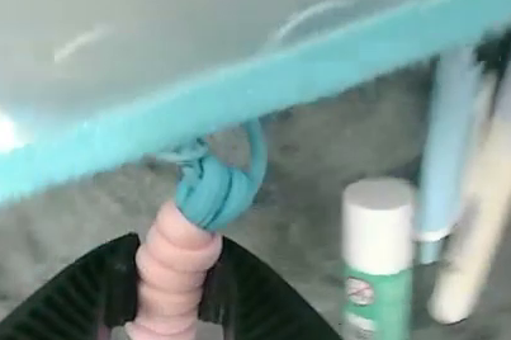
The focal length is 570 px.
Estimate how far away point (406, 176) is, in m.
0.171
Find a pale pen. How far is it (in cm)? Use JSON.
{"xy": [501, 201], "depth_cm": 16.5}
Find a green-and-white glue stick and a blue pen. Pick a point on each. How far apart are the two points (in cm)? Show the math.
Green-and-white glue stick: at (377, 277), depth ≈ 17.0 cm
Blue pen: at (450, 142), depth ≈ 15.8 cm
Gap in the image plane ≈ 4.3 cm
Depth gap = 17.0 − 15.8 = 1.2 cm
Total distance = √(gap in the image plane² + depth gap²) = √(4.3² + 1.2²) = 4.5 cm
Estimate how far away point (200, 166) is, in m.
0.119
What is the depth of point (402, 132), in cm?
16.3
